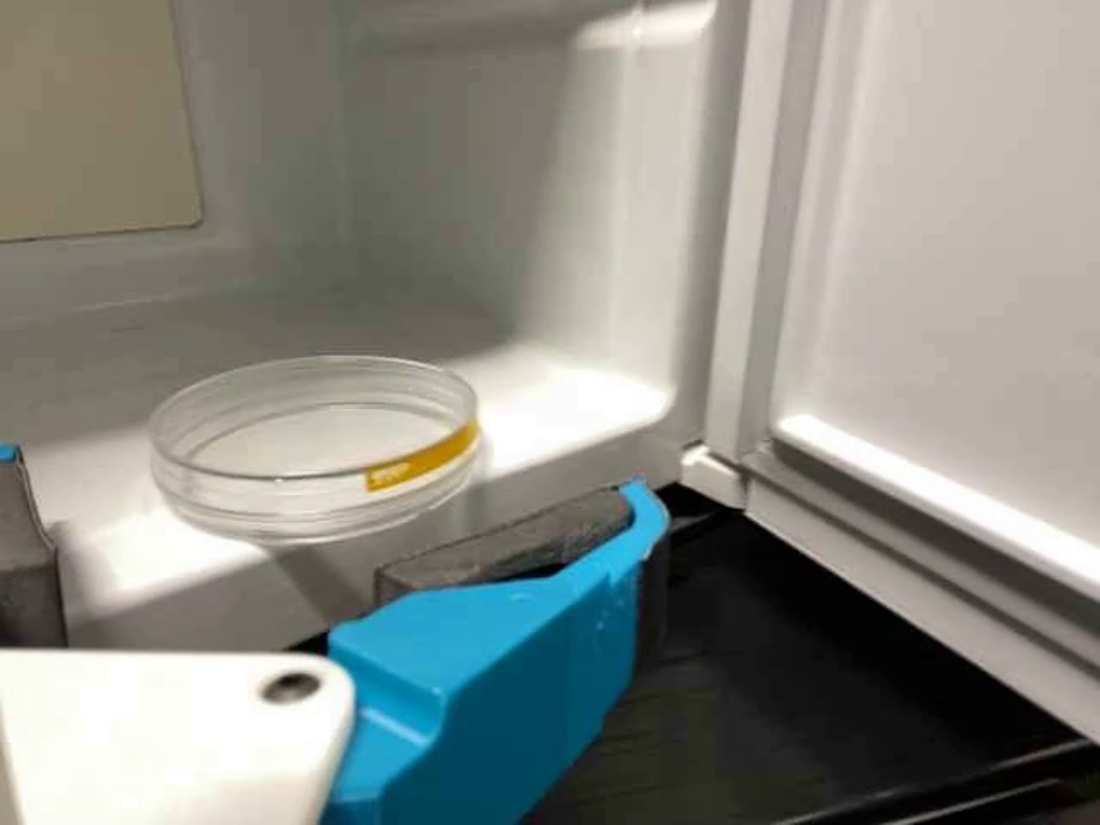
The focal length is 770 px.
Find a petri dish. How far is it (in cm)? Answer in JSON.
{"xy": [322, 447], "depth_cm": 24.8}
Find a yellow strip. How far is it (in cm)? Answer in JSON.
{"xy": [399, 471], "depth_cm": 20.2}
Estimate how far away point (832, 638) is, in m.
0.274
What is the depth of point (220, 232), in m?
0.446
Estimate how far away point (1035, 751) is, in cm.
22.5
